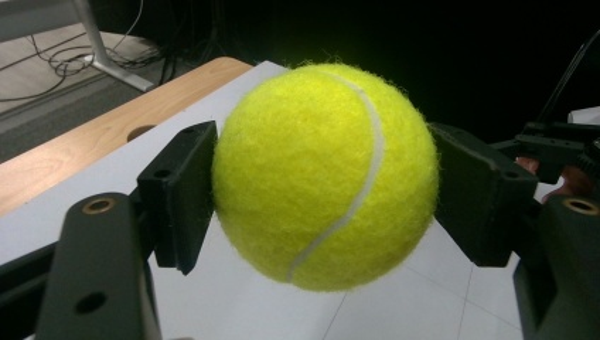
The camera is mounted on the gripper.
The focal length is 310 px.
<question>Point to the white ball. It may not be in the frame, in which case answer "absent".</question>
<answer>absent</answer>
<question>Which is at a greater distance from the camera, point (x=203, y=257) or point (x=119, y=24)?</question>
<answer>Point (x=119, y=24)</answer>
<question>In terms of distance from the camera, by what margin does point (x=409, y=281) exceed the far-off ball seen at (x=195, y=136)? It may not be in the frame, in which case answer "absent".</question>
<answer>absent</answer>
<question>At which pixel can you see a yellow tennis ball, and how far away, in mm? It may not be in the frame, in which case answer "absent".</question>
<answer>(x=326, y=176), 75 millimeters</answer>
